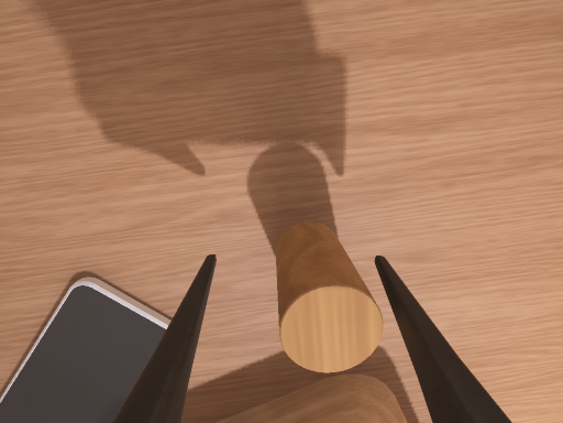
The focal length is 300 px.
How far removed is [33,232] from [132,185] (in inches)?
2.64

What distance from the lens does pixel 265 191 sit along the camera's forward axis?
173 millimetres

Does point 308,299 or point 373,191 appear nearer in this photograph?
point 308,299

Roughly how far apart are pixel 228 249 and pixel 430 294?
0.445 ft

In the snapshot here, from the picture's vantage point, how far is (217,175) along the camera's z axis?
169 millimetres

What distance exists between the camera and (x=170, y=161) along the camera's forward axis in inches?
6.54

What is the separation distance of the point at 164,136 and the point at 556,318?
0.928 feet

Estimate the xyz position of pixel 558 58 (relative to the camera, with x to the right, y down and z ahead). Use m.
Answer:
(0.148, -0.081, 0.159)

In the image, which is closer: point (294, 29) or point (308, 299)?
point (308, 299)

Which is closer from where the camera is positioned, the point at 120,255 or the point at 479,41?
the point at 479,41

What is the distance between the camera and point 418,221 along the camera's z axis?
0.596 ft

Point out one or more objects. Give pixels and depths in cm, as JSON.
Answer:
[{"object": "phone", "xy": [84, 358], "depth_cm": 19.1}, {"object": "cylinder", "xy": [323, 302], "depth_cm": 11.0}]

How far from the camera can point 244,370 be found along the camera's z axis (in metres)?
0.21

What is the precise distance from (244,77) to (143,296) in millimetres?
146

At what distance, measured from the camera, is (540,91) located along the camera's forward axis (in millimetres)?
163

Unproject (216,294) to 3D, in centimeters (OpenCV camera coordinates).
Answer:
(-4.2, 5.3, 19.1)

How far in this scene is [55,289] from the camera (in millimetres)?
185

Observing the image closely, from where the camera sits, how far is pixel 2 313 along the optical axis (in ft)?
0.62
